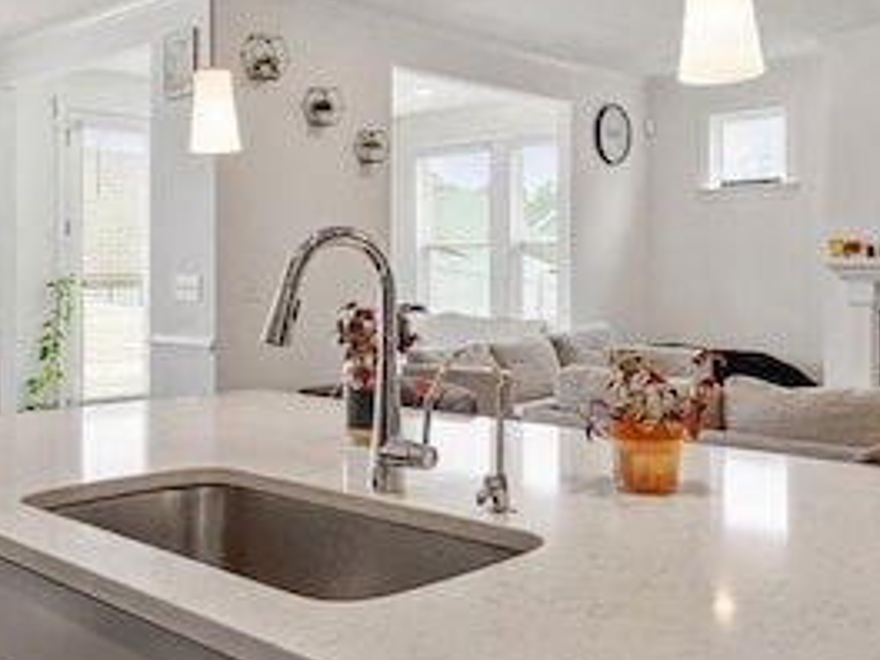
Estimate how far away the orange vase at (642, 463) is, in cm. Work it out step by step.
Endpoints: (608, 439), (685, 439)
Real size: about 11.8 cm
Size in the image = 685 - 608 = 77 px
Focal length: about 1070 px
Distance = focal length * real size / size in the image = 1070 * 11.8 / 77 = 164.0 cm
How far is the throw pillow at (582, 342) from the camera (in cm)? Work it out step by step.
Endpoints: (549, 340), (616, 340)
Real size: about 39.7 cm
Size in the image = 616 - 549 = 67 px
Distance = focal length * real size / size in the image = 1070 * 39.7 / 67 = 634.0 cm
